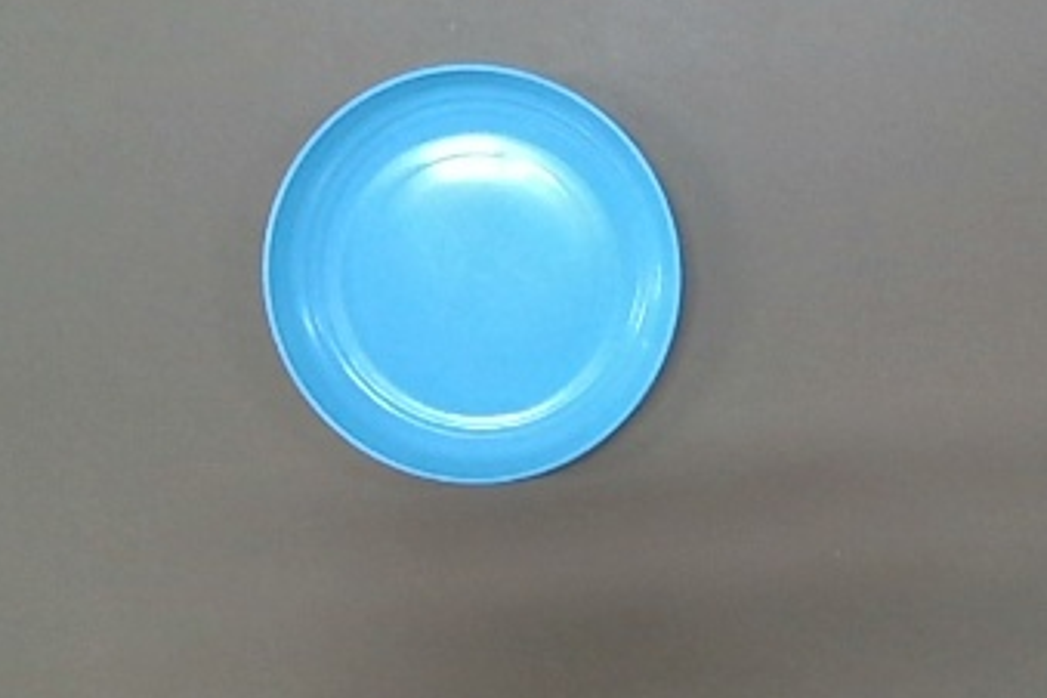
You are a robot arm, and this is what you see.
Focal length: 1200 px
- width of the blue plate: 198 mm.
